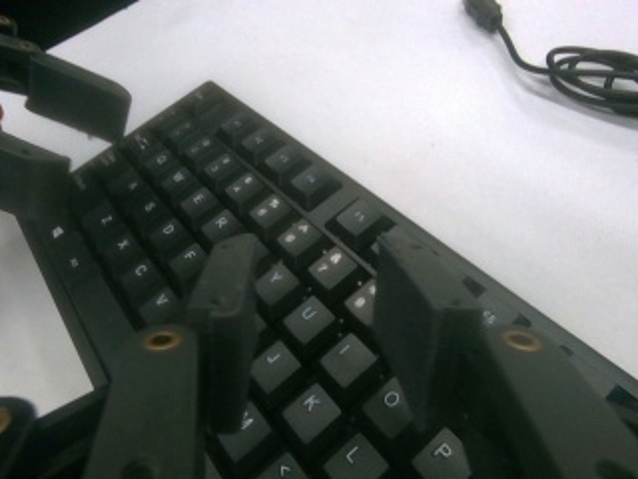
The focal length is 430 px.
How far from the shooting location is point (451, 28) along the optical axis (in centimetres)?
27.2

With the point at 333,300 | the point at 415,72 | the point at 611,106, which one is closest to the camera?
the point at 333,300

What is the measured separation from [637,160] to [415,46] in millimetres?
133

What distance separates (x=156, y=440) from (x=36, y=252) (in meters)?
0.181

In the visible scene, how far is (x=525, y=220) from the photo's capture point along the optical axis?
0.607 ft

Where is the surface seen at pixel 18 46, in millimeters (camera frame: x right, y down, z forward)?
(-122, -79, 165)

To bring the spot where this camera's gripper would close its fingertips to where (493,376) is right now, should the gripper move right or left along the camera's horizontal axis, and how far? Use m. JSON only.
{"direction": "right", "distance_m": 0.027}

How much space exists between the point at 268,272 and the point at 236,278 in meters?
0.078

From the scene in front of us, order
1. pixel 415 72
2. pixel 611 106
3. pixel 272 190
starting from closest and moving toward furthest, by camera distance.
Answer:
pixel 272 190, pixel 611 106, pixel 415 72

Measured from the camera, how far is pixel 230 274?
0.083 metres

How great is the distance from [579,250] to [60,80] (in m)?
0.217

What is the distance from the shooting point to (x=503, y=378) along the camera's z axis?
0.063 meters

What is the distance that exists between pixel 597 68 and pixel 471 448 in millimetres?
220

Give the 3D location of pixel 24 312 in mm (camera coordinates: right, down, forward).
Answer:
(-136, 34, 188)

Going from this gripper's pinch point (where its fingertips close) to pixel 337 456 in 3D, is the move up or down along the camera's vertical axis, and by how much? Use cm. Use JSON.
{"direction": "down", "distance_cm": 5.4}

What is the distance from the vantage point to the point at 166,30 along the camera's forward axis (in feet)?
1.063

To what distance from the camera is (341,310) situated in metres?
0.150

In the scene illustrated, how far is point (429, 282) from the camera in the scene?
0.082 metres

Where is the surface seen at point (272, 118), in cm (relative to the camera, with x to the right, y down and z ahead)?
(-2.7, -6.9, 24.5)

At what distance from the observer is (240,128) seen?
20.9 cm

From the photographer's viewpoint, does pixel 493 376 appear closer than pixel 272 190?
Yes

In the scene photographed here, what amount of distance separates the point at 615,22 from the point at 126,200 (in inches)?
10.91

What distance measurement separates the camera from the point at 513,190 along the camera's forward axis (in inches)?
7.67

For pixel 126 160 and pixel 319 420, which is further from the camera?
pixel 126 160

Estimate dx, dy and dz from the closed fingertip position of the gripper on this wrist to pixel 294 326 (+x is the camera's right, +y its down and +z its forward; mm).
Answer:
(-7, 23, 33)

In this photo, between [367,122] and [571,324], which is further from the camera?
[367,122]

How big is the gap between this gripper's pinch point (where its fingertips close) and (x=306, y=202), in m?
0.069
